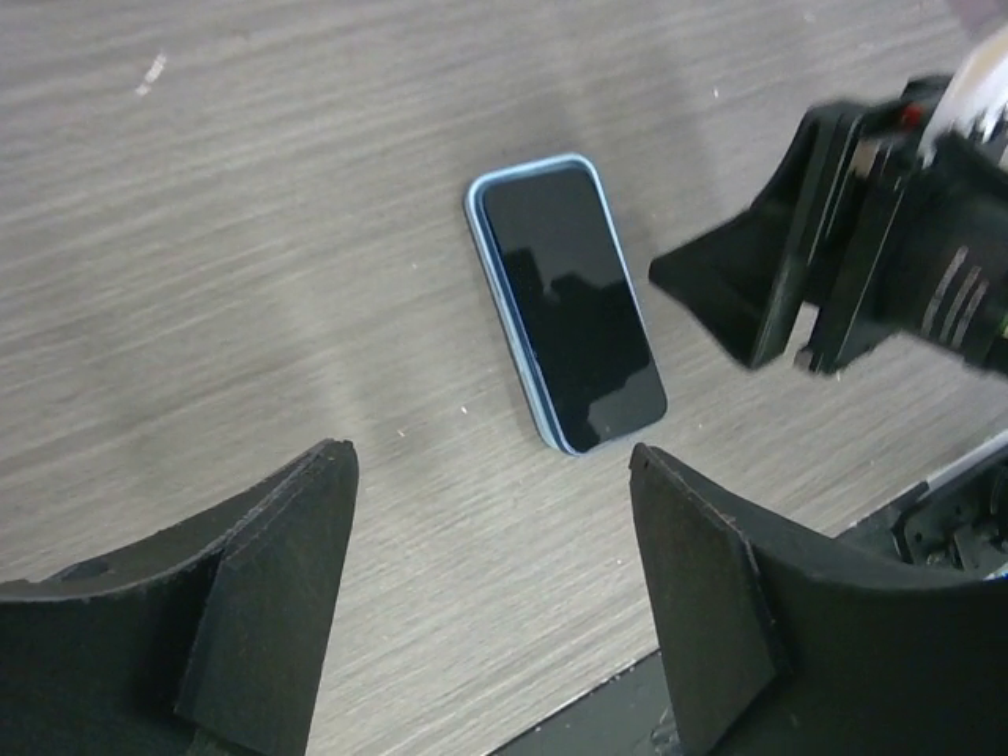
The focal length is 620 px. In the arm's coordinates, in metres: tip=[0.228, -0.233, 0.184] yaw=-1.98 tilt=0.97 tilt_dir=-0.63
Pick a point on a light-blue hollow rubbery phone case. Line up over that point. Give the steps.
Light-blue hollow rubbery phone case: at (533, 386)
Where the gripper would land: (390, 437)
Gap right in the picture ≈ 0.072 m
Gap up in the picture ≈ 0.026 m
Picture right, in the arm's axes = (cos(yaw), sin(yaw)) = (cos(-1.98), sin(-1.98)) = (-0.398, -0.917)
Picture up, in the arm's axes = (-sin(yaw), cos(yaw)) = (0.917, -0.398)
Move = gap right * picture right + gap up * picture up = 0.072 * (-0.398, -0.917) + 0.026 * (0.917, -0.398) = (-0.005, -0.076) m
Target = tip + move = (0.228, -0.233) + (-0.005, -0.076) = (0.223, -0.309) m
Length of the move = sqrt((-0.005)^2 + (-0.076)^2) = 0.076 m
Lined up before the move (within 0.02 m)? 0.076 >= 0.02, so no
